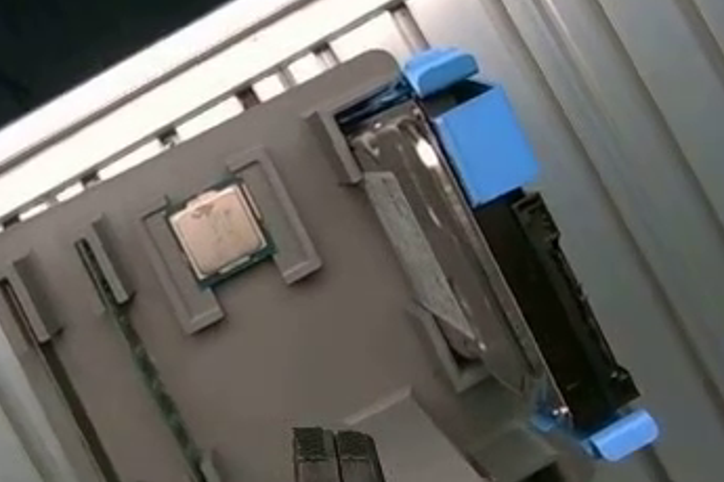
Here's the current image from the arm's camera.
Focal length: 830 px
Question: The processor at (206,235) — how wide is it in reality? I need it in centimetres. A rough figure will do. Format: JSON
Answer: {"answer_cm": 3}

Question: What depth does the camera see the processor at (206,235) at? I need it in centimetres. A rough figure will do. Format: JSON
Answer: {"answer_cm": 35}

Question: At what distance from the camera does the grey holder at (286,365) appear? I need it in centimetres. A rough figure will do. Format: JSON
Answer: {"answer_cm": 36}

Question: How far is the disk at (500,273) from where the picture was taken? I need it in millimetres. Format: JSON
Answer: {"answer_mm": 221}

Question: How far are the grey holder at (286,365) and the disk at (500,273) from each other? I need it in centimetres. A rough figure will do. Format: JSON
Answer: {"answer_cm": 16}

